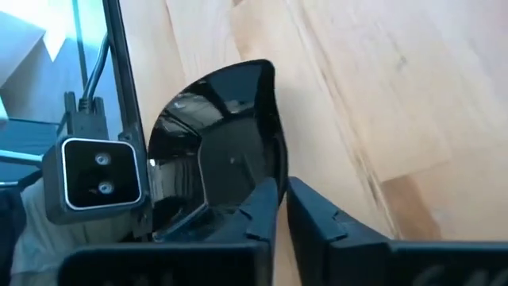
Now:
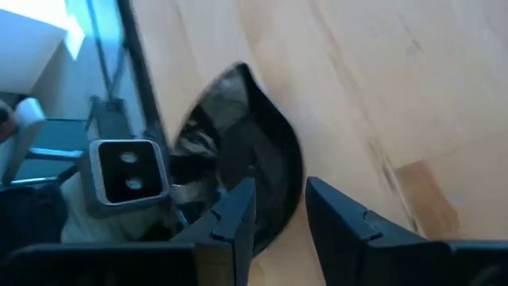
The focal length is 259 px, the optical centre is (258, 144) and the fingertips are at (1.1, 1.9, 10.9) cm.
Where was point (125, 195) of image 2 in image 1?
[94, 200]
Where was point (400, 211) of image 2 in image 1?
[383, 223]
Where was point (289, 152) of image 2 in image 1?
[277, 155]
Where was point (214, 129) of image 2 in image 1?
[193, 128]
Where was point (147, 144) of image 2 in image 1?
[123, 147]
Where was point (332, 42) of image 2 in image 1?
[323, 56]
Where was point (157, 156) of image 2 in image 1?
[133, 159]
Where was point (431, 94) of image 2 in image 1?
[419, 109]
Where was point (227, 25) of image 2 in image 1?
[217, 27]
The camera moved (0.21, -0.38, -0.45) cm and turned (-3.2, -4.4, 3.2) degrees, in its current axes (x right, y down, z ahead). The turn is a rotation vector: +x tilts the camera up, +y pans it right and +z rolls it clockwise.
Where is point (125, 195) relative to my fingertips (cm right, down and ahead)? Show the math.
In image 1: (94, 200)
Lens distortion: small
Corrected for the turn = (94, 200) rotated by (3.2, 4.4, -3.2) degrees = (125, 191)
Parallax in y = 191 - 195 = -4 px, too small to triangulate
Depth by eye ≈ 16.0 cm
Right of the camera ≈ -8.4 cm
Down from the camera ≈ 3.2 cm
Offset = (right, down, depth) - fingertips = (-8.4, 3.2, 16.0) - (1.1, 1.9, 10.9) = (-9.5, 1.3, 5.1) cm
Between the fingers? no
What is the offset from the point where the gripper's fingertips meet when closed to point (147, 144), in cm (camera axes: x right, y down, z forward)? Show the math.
In image 1: (123, 147)
Lens distortion: small
Corrected for the turn = (123, 147) rotated by (3.2, 4.4, -3.2) degrees = (147, 139)
Parallax in y = 139 - 144 = -5 px, too small to triangulate
Depth by eye ≈ 18.5 cm
Right of the camera = (x - centre x) × depth / focal length = (147 - 258) × 18.5 / 259 = -7.9 cm
Down from the camera = (y - centre y) × depth / focal length = (144 - 144) × 18.5 / 259 = 0.0 cm
Offset = (right, down, depth) - fingertips = (-7.9, 0.0, 18.5) - (1.1, 1.9, 10.9) = (-9.0, -1.9, 7.6) cm
Between the fingers? no
